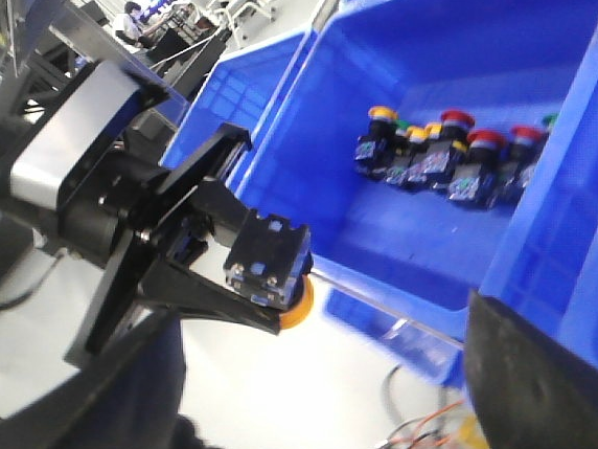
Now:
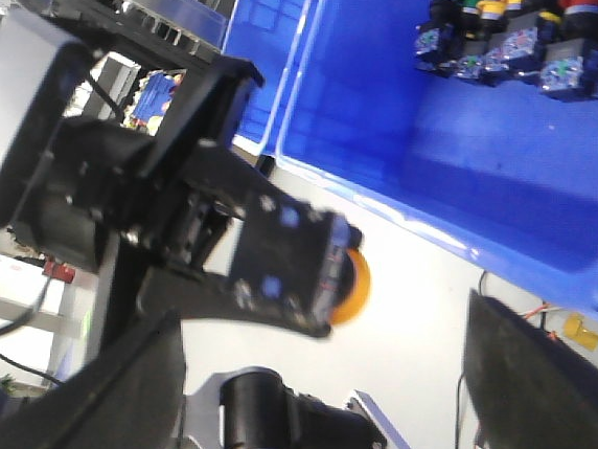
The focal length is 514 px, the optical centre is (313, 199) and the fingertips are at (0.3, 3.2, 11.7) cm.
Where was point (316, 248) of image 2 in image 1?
[292, 248]
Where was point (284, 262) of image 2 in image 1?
[269, 253]
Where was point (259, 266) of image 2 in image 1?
[251, 255]
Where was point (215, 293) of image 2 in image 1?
[200, 285]
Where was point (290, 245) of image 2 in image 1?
[274, 243]
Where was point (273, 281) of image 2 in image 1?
[259, 265]
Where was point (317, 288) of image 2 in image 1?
[288, 275]
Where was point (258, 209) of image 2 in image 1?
[254, 219]
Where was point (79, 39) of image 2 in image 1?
[143, 90]
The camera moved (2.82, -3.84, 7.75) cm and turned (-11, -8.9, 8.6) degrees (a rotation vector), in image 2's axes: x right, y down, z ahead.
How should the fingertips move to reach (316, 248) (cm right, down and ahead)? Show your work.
In image 1: (292, 248)
Lens distortion: small
Corrected for the turn = (292, 248) rotated by (11, 8.9, -8.6) degrees = (372, 146)
Parallax in y = 146 - 248 = -102 px
Pixels from centre = 146 - 199 = -53 px
Depth = (focal length × move down - pixels from centre × move ahead) / parallax = (514 × (-3.84) - (-53) × 7.75) / (-102) = (-1973.76 - (-410.75)) / (-102) = -1563.01 / (-102) = 15.3 cm
Right of the camera = (x - centre x) × depth / focal length = (316 - 313) × 15.3 / 514 = 0.1 cm
Down from the camera = (y - centre y) × depth / focal length = (248 - 199) × 15.3 / 514 = 1.5 cm
Offset = (right, down, depth) - fingertips = (0.1, 1.5, 15.3) - (0.3, 3.2, 11.7) = (-0.2, -1.7, 3.6) cm
Between the fingers? no
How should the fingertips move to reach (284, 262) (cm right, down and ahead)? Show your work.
In image 1: (269, 253)
Lens distortion: small
Corrected for the turn = (269, 253) rotated by (11, 8.9, -8.6) degrees = (350, 154)
Parallax in y = 154 - 262 = -108 px
Pixels from centre = 154 - 199 = -45 px
Depth = (focal length × move down - pixels from centre × move ahead) / parallax = (514 × (-3.84) - (-45) × 7.75) / (-108) = (-1973.76 - (-348.75)) / (-108) = -1625.01 / (-108) = 15.0 cm
Right of the camera = (x - centre x) × depth / focal length = (284 - 313) × 15.0 / 514 = -0.8 cm
Down from the camera = (y - centre y) × depth / focal length = (262 - 199) × 15.0 / 514 = 1.8 cm
Offset = (right, down, depth) - fingertips = (-0.8, 1.8, 15.0) - (0.3, 3.2, 11.7) = (-1.1, -1.4, 3.3) cm
Between the fingers? no
